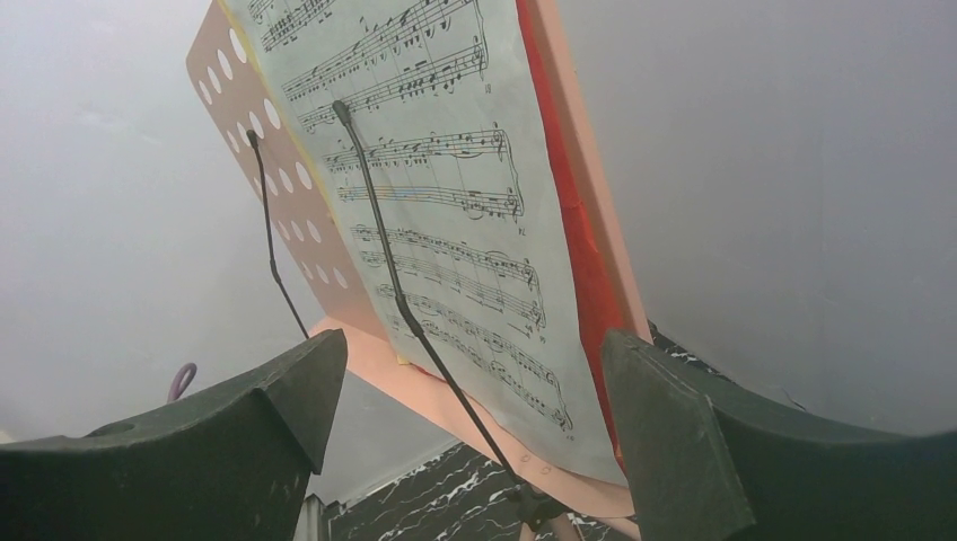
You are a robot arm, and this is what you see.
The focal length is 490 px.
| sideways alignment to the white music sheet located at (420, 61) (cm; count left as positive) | 1.7 |
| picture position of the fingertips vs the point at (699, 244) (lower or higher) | lower |
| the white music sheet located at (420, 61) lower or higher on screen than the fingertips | higher |
